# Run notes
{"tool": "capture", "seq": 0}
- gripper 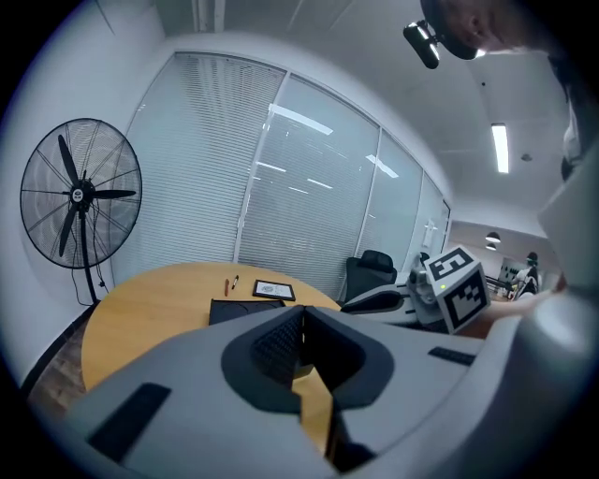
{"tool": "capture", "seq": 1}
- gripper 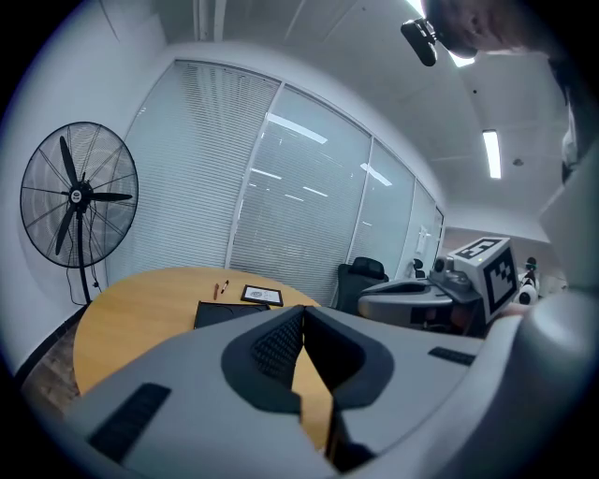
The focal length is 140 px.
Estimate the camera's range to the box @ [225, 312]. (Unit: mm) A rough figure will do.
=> It's about 389 mm away.
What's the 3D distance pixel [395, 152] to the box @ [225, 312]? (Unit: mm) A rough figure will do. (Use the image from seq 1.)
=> Roughly 2280 mm in a straight line.
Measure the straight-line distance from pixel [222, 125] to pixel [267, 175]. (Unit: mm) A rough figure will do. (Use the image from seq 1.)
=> 510 mm or so.
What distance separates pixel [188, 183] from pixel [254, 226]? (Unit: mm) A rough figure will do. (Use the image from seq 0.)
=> I'd say 539 mm.
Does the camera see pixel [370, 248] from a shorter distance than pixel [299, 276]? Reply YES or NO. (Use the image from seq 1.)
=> NO
